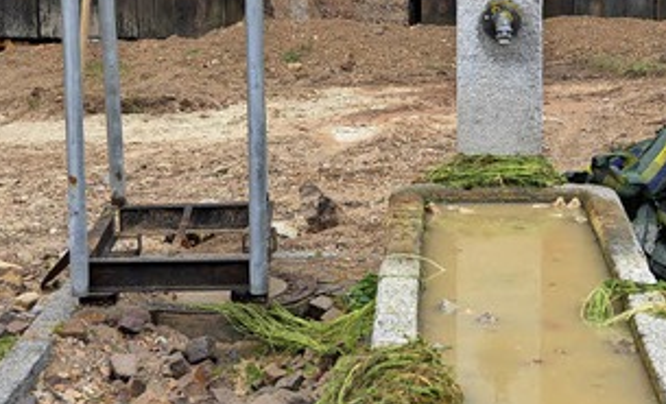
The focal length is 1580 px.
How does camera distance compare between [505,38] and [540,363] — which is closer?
[540,363]

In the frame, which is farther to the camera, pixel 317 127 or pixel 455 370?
pixel 317 127

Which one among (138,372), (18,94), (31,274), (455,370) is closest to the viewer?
(455,370)

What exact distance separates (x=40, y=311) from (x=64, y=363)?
0.58 metres

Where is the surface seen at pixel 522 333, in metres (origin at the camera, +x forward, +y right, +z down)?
(5.56, 0.67, 0.47)

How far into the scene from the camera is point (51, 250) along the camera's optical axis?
8105 mm

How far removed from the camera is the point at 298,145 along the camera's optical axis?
10.5 meters

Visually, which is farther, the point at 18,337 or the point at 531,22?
the point at 531,22

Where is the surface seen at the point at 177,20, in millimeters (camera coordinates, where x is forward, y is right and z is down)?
(14248, -1375, -1613)

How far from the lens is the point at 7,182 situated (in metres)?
9.91

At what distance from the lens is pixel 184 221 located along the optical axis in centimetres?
732

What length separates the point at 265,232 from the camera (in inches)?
264

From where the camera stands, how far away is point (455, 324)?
18.7 ft

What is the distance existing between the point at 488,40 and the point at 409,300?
272 cm

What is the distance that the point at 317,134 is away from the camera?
10.8m

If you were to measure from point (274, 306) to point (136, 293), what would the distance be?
2.03 feet

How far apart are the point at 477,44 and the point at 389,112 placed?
10.9ft

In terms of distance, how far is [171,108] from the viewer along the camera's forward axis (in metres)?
11.7

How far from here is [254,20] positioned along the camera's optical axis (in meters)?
6.40

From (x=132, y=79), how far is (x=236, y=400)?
22.5ft

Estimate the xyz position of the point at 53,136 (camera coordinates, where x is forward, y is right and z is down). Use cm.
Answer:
(1112, -193, -45)

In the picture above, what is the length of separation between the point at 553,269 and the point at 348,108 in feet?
17.7

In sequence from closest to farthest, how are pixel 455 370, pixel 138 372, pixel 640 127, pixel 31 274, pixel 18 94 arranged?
pixel 455 370 < pixel 138 372 < pixel 31 274 < pixel 640 127 < pixel 18 94
